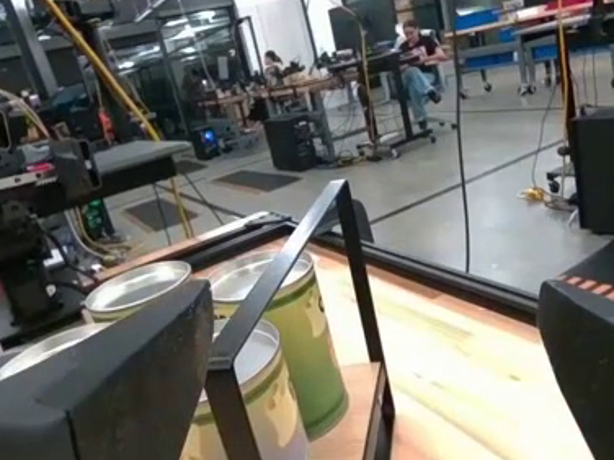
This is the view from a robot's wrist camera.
What's the z-distance of the point at (260, 305) from the camera? Reply in plain English. From where the picture was taken, the point at (260, 305) is about 0.6 ft away.
which of the point at (271, 356) and the point at (327, 49) does the camera see from farther away
Reply in plain English. Of the point at (271, 356) and the point at (327, 49), the one with the larger depth is the point at (327, 49).
Estimate how far from the lens the point at (13, 305) is. Reply in plain English. The camera depth at the point at (13, 305) is 2.3 ft.
Work out which of the point at (533, 194) and the point at (418, 75) is closer to the camera. Reply in plain English. Between the point at (533, 194) and the point at (418, 75), the one that comes first in depth is the point at (533, 194).
Find the distance between the point at (600, 242) and the camera. Reply in plain English. The point at (600, 242) has a depth from the camera of 7.5 ft.
